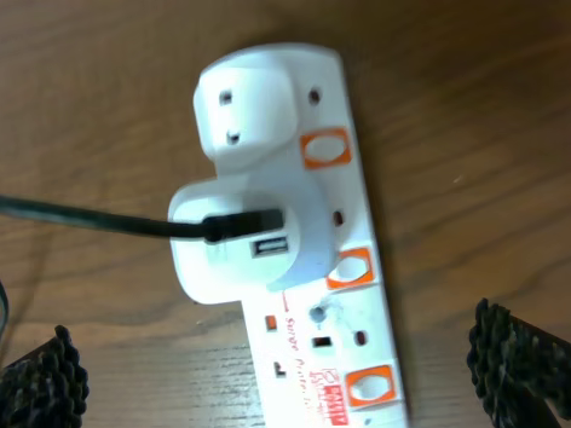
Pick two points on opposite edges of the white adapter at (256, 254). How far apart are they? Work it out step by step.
True size ~ 8.6 cm
Edge pixels: (177, 269), (373, 233)
Size in pixels = sqrt((373 - 177)**2 + (269 - 233)**2) = 199 px
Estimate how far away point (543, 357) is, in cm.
7.8
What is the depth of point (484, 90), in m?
0.175
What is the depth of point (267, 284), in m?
0.149
